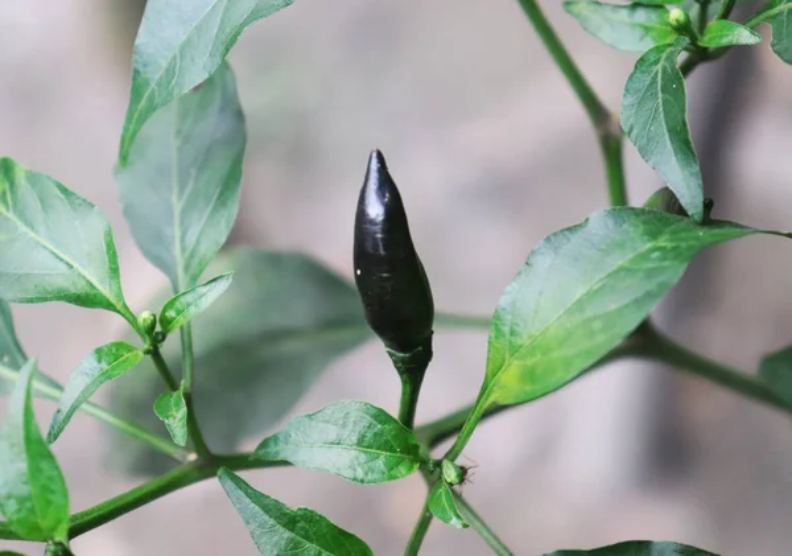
Operator: What is the real-world size of the black chili pepper @ (391, 267) at its longest? (Unit: mm) Format: JSON
Robot: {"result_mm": 31}
Operator: Could a parallel gripper set to 8mm close around the green leaf @ (586, 295)? Format: JSON
Robot: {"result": false}
Operator: Say how far the pepper stem @ (411, 378) is from the black chili pepper @ (391, 267). (Unit: mm) Format: JSON
Robot: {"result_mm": 24}
Operator: need width of the black chili pepper @ (391, 267)
(Unit: mm) Format: JSON
Robot: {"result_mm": 10}
